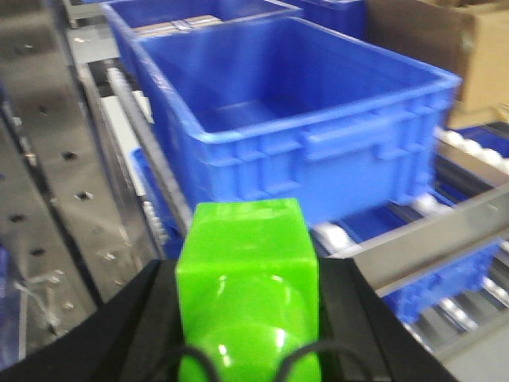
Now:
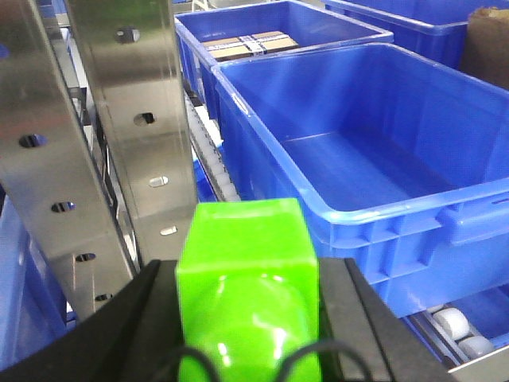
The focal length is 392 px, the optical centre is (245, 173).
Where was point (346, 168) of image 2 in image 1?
hidden
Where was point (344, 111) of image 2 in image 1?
[263, 80]
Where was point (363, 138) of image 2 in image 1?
[281, 104]
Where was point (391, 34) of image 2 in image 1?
[299, 9]
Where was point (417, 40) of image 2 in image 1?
[327, 15]
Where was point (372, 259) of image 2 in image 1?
[249, 177]
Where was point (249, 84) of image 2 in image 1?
[169, 57]
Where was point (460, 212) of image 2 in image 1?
[312, 132]
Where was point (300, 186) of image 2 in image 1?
[185, 120]
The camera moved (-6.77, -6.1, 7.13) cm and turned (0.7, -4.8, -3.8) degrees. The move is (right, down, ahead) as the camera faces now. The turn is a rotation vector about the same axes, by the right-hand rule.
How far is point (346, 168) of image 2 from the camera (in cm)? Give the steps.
In image 1: hidden, so can't triangulate
Depth by eye ≈ 64.1 cm
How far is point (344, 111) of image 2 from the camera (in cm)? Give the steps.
In image 1: (263, 80)
Lens distortion: small
Corrected for the turn = (263, 80) rotated by (-0.7, 4.8, 3.8) degrees = (302, 87)
Parallax in x = 302 - 344 = -42 px
Pixels from centre = 302 - 245 = 57 px
Depth = (focal length × move right - pixels from centre × move ahead) / parallax = (392 × (-6.77) - 57 × 7.13) / (-42) = (-2653.84 - 406.41) / (-42) = -3060.25 / (-42) = 72.9 cm
